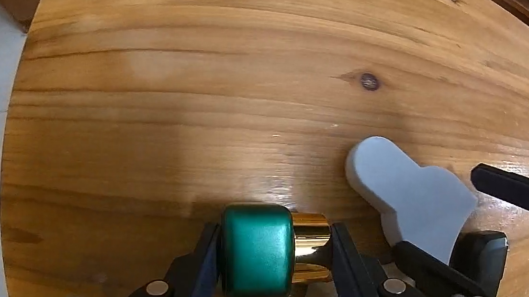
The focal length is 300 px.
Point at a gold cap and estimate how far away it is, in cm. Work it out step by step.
Position in the image: (309, 232)
Endpoints: (310, 213), (311, 282)
Size in pixels = √((311 - 310)² + (282 - 213)²) = 69 px
Real size ≈ 2.8 cm
Depth = focal length × real size / size in pixels = 300 × 2.8 / 69 = 12.2 cm
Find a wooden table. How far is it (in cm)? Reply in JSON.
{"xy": [272, 52], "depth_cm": 15.1}
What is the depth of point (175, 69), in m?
0.139
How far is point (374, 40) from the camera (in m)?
0.168
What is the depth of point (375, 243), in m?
0.151
